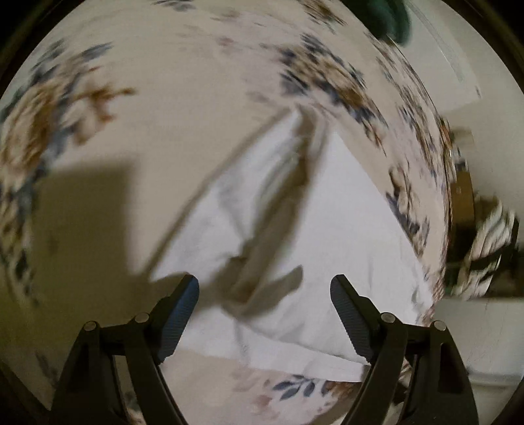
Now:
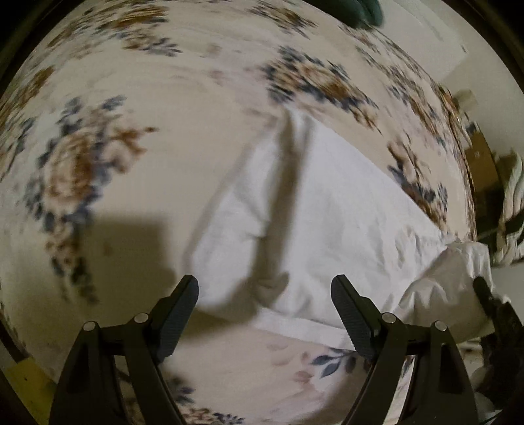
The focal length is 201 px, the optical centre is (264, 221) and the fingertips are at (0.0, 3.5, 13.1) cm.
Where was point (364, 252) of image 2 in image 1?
[356, 275]
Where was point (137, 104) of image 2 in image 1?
[123, 58]
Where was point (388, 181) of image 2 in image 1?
[386, 207]
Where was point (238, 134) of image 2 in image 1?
[236, 121]
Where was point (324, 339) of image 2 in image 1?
[291, 366]
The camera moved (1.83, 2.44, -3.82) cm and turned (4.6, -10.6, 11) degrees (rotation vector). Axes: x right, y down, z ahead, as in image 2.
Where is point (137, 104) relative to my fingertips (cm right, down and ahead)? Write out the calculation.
Same point in image 1: (123, 58)
Lens distortion: too large to triangulate
Depth by eye ≈ 17.1 cm
Right of the camera ≈ -14.8 cm
Down from the camera ≈ -13.7 cm
From the fingertips = (right, down, depth) - fingertips = (-14.8, -13.7, 17.1) - (0.0, 3.5, 13.1) = (-14.8, -17.2, 4.0) cm
Is that point where the fingertips would close? no
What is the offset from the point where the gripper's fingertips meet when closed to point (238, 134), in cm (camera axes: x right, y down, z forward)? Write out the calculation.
Same point in image 1: (236, 121)
Lens distortion: too large to triangulate
Depth by eye ≈ 19.5 cm
Right of the camera ≈ -2.7 cm
Down from the camera ≈ -9.1 cm
From the fingertips = (right, down, depth) - fingertips = (-2.7, -9.1, 19.5) - (0.0, 3.5, 13.1) = (-2.7, -12.6, 6.4) cm
Is that point where the fingertips would close? no
